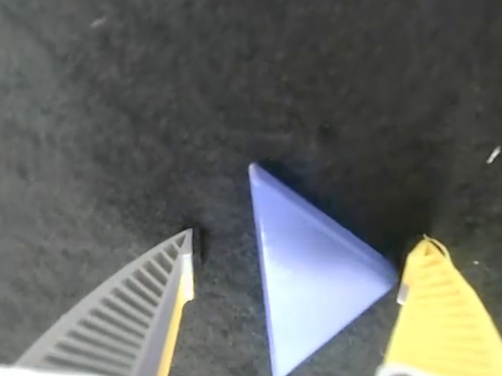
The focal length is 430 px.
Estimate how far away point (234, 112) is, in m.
0.100
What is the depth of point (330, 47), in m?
0.093
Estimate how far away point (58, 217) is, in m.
0.114
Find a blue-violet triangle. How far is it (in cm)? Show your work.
Location: (311, 273)
Endpoints: (261, 273), (387, 258)
Size in pixels = sqrt((387 - 261)^2 + (273 - 258)^2) = 127 px
Physical size: about 3.3 cm
Depth = focal length * physical size / size in pixels = 430 * 3.3 / 127 = 11.2 cm
